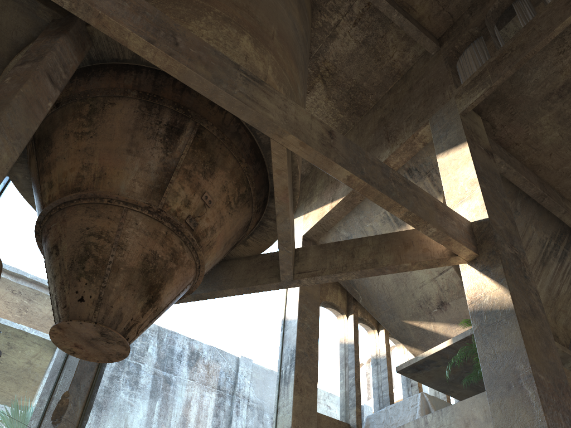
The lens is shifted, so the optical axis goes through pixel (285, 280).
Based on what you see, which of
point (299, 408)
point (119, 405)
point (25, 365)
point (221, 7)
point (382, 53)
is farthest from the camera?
point (119, 405)

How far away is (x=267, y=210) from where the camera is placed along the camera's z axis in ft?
23.5

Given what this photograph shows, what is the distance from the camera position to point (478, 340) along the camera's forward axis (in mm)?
6097

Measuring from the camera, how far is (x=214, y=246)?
6.10m

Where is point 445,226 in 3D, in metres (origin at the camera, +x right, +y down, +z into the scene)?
(2.13, -0.71, 6.51)

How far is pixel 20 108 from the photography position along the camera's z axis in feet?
13.7

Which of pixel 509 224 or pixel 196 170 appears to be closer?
pixel 196 170

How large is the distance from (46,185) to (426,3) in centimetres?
815

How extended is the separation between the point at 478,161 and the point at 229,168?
416 centimetres

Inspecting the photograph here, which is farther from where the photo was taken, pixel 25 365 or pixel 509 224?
pixel 25 365

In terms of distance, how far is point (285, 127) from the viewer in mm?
5381

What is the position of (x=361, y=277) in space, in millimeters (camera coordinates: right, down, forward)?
(1115, -44, 7180)

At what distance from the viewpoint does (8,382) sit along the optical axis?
4192 centimetres

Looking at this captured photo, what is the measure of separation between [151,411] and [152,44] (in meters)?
46.6

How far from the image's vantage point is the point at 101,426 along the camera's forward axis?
42831 mm

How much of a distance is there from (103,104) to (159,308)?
2348 millimetres

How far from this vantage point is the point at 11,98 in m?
4.13

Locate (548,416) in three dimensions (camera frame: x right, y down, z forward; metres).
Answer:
(2.69, 1.39, 5.01)

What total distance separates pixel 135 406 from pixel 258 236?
142ft

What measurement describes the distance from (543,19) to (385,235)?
4202mm

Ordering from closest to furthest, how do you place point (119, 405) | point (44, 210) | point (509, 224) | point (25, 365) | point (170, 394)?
point (44, 210), point (509, 224), point (25, 365), point (119, 405), point (170, 394)

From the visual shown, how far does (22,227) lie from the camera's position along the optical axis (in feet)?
65.2

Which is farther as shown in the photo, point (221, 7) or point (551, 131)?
point (551, 131)
